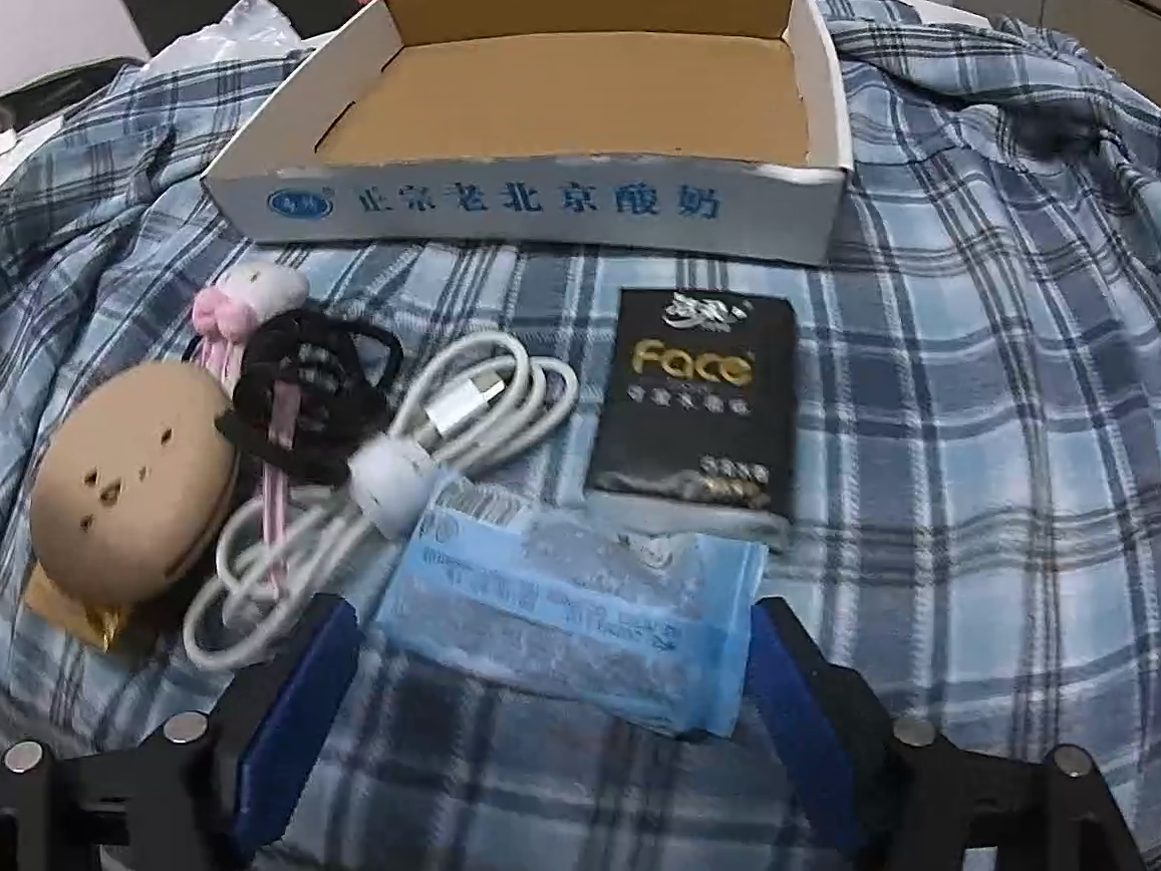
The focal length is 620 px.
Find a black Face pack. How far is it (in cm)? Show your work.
Position in the image: (697, 401)
Edges: (603, 402), (794, 424)
Apparent span = √((794 − 603)² + (424 − 402)²) = 192 px
Physical span ≈ 4.6 cm
Distance from the camera = focal length × physical span / apparent span = 620 × 4.6 / 192 = 14.9 cm
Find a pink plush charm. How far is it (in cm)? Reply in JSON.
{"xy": [244, 298], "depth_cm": 19.3}
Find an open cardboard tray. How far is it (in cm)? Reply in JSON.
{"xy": [535, 201], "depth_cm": 19.0}
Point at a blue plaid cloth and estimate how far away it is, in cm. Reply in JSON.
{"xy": [1048, 371], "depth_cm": 14.4}
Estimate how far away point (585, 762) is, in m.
0.124
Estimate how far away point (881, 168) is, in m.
0.206
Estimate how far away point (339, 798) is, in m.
0.127
